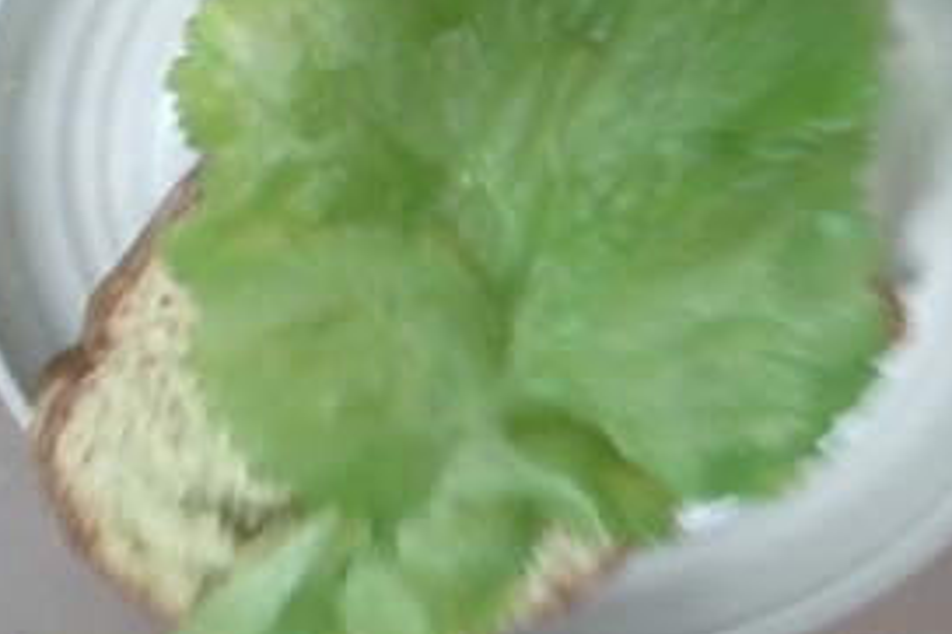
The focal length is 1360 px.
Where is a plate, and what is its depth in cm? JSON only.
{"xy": [64, 78], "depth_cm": 23.4}
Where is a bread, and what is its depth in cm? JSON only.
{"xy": [113, 446], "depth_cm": 24.9}
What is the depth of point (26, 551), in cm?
32.3
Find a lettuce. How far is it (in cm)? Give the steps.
Location: (533, 187)
Opposite edges: (169, 269), (883, 275)
Apparent size = sqrt((883 - 169)**2 + (275 - 269)**2) = 714 px
Physical size ~ 10.6 cm
Distance from the camera = focal length * physical size / apparent size = 1360 * 10.6 / 714 = 20.2 cm
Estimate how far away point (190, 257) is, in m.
0.203
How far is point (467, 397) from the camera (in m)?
0.201
